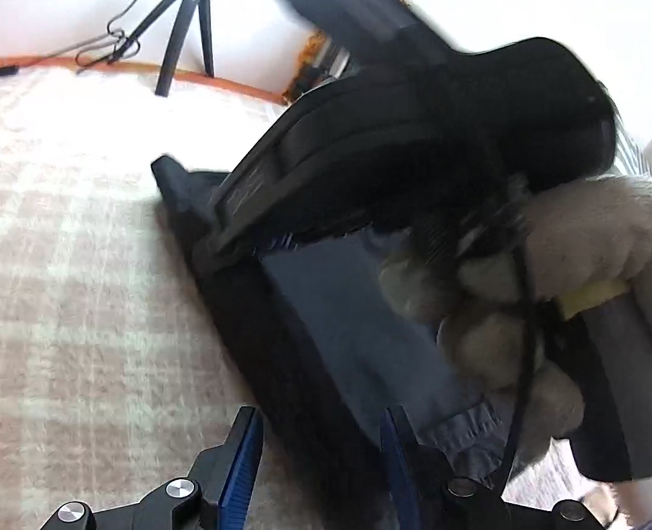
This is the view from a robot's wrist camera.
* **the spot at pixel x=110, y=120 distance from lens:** 0.28 meters
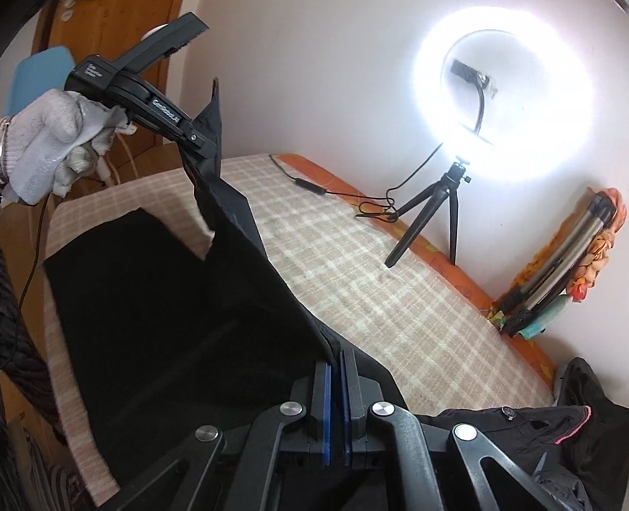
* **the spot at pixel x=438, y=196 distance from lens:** 0.39 meters
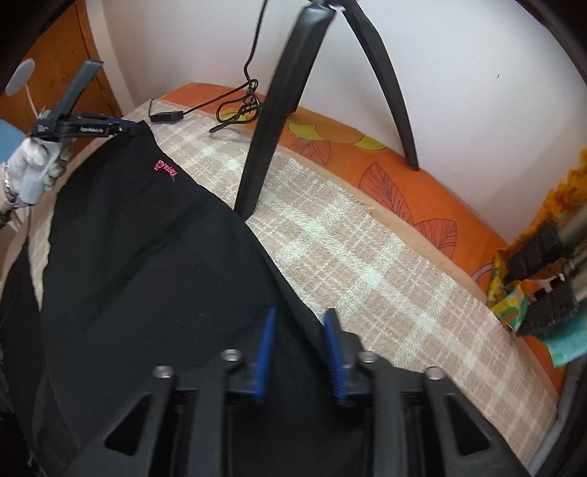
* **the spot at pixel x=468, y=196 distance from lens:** 0.16 meters
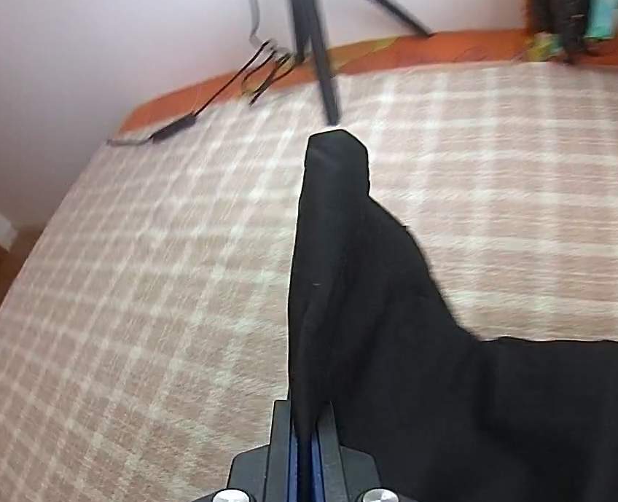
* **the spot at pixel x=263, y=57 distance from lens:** 0.54 meters
